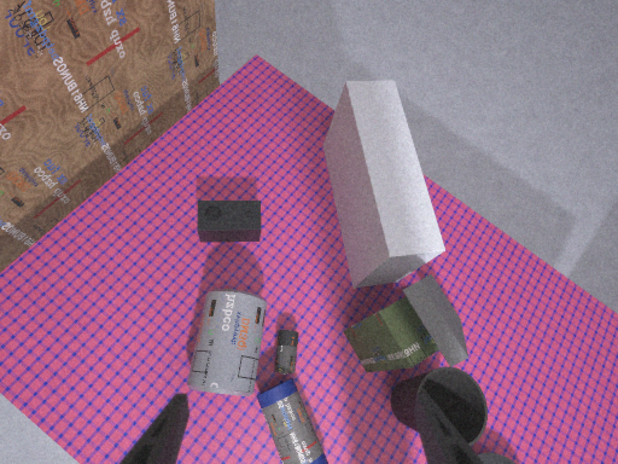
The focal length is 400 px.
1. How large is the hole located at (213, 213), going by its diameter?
2.1 cm
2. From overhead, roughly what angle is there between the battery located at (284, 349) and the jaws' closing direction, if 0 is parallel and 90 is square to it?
85 degrees
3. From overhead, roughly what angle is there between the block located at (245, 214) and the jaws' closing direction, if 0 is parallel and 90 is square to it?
4 degrees
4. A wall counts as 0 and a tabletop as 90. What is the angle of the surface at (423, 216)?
90 degrees
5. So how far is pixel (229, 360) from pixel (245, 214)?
18.6 cm
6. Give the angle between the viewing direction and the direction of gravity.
23 degrees
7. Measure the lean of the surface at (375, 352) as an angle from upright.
0 degrees
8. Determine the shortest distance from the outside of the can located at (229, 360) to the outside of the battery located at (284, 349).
2.4 cm
